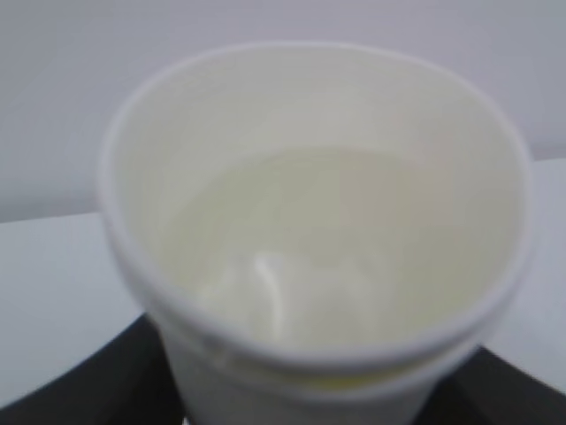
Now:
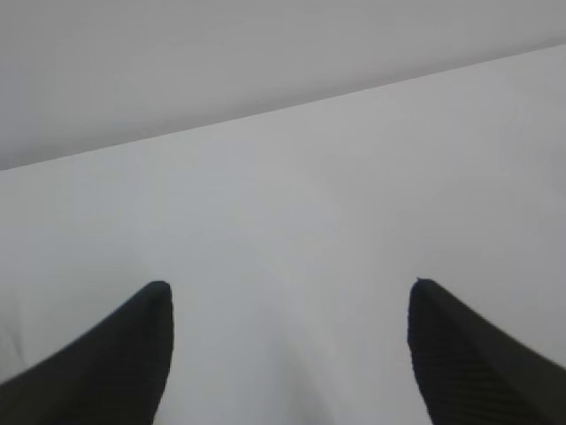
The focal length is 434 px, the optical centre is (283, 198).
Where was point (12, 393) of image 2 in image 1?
on the gripper
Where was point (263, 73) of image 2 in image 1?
[547, 124]
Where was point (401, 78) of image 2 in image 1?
out of view
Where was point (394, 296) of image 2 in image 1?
out of view
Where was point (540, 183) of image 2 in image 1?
out of view
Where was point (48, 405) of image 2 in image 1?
on the gripper
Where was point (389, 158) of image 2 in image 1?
out of view
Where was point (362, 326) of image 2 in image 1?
out of view
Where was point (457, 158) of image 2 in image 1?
out of view
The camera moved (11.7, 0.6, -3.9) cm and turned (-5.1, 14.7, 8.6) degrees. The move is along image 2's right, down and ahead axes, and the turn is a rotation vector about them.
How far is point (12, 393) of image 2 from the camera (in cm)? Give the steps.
Same point in image 1: it moves with the camera, so can't triangulate
Depth ≈ 6.8 cm
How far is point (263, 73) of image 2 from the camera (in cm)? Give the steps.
Same point in image 1: (547, 124)
Lens distortion: small
With the camera's turn undone = (547, 124) rotated by (5.1, -14.7, -8.6) degrees = (402, 66)
Disparity in x = 402 - 263 = 139 px
Pixels from centre = 402 - 283 = 119 px
Depth = (focal length × move right - pixels from centre × move ahead) / disparity = (434 × 11.7 - 119 × (-3.9)) / 139 = (5077.8 - (-464.1)) / 139 = 5541.9 / 139 = 39.9 cm
